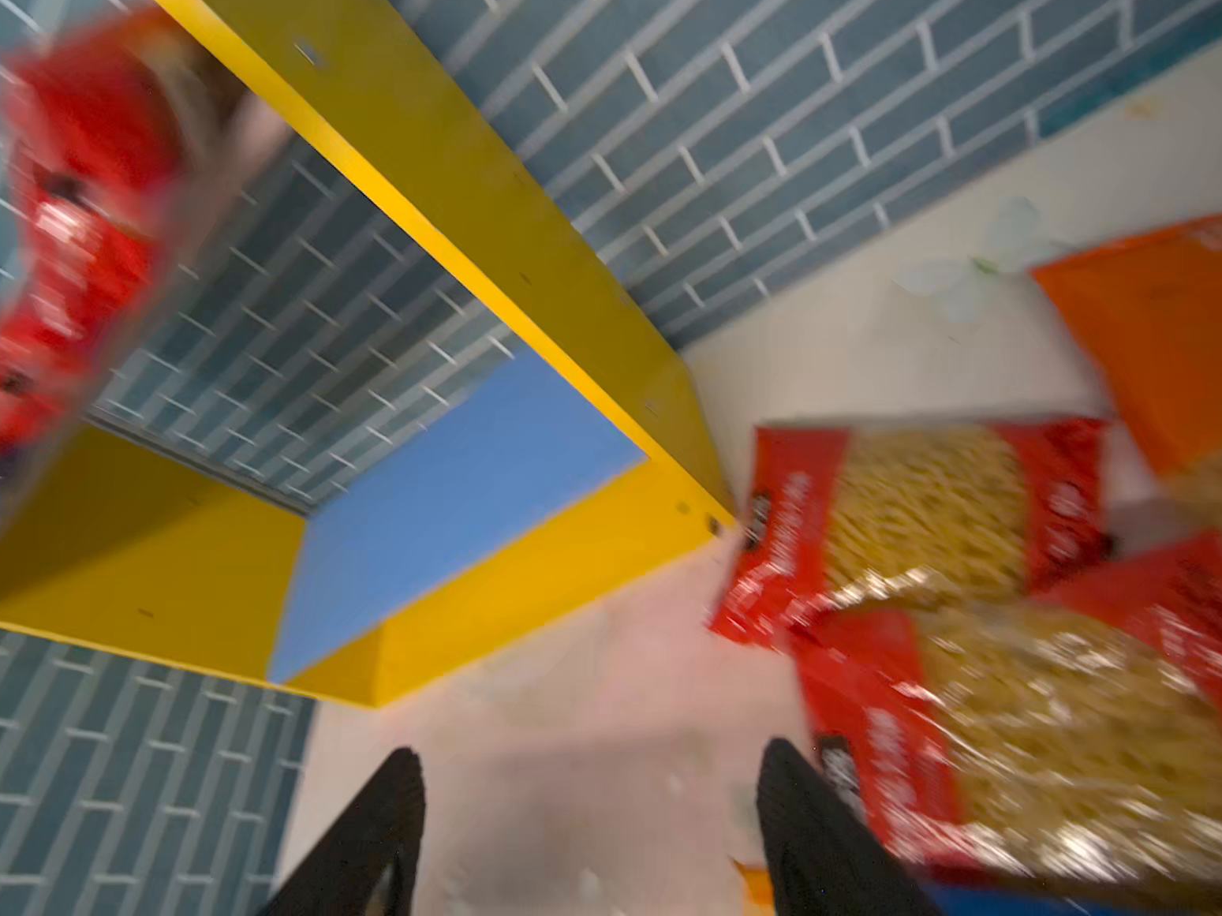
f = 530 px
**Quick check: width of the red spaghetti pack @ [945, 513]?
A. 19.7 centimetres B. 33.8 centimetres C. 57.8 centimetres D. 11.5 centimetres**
D

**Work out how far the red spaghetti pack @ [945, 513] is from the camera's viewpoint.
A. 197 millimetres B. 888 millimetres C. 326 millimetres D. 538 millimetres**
C

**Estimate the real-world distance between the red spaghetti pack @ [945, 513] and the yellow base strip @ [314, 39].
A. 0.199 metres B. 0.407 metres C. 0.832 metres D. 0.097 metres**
B

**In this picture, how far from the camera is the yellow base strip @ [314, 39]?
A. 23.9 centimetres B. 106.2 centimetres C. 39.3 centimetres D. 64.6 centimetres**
A

